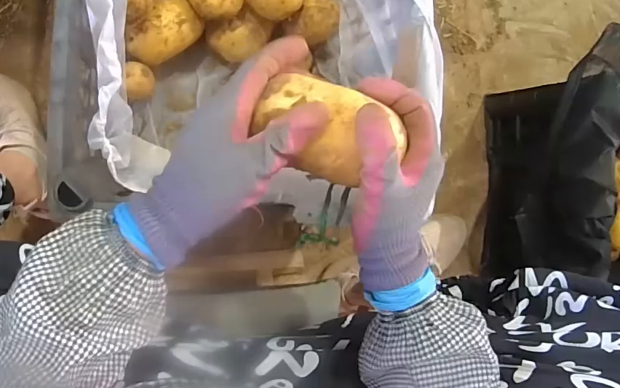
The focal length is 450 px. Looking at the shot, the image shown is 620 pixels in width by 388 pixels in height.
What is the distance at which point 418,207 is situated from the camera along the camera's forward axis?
0.317m

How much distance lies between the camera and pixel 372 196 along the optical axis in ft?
0.990

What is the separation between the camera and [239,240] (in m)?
0.634

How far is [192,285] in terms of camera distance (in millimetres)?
645

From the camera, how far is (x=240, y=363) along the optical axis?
1.176 ft

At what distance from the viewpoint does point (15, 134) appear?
1.592 feet

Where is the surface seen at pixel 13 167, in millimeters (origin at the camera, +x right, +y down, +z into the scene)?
(-347, -32, 447)

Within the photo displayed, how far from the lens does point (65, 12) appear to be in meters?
0.313

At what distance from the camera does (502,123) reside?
717 mm

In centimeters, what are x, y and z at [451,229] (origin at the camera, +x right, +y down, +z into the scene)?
(23.0, 5.7, 70.0)

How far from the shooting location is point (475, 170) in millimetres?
750
